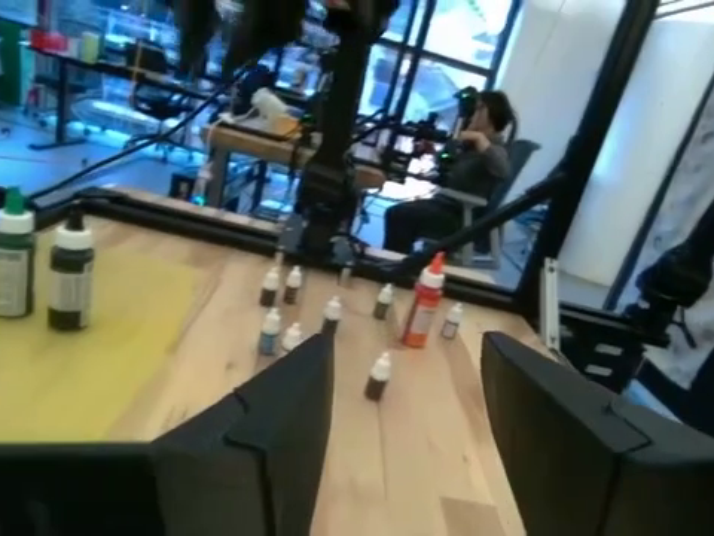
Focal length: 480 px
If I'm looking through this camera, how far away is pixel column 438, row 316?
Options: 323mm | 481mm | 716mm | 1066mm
716mm
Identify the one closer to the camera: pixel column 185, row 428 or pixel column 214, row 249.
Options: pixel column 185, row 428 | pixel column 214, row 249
pixel column 185, row 428
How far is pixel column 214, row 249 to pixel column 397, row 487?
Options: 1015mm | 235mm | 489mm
489mm
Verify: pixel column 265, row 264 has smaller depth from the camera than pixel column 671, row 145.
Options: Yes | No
Yes
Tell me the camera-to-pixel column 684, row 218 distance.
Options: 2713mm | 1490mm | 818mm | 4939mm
2713mm
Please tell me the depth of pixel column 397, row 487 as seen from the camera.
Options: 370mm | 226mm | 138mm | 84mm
370mm
